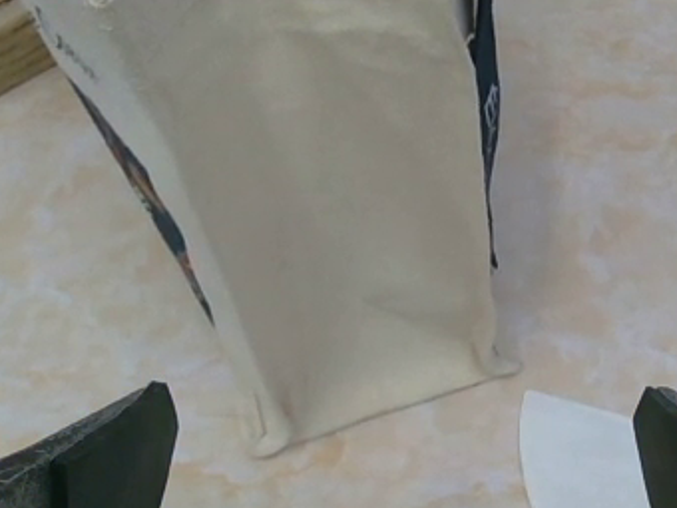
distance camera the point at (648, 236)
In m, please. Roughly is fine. 0.45 meters
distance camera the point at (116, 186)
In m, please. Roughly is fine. 0.54 meters
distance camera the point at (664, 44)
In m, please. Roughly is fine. 0.56 meters
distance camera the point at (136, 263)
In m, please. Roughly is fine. 0.49 meters
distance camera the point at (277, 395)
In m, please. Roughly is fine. 0.37 meters
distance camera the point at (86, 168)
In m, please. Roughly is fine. 0.55 meters
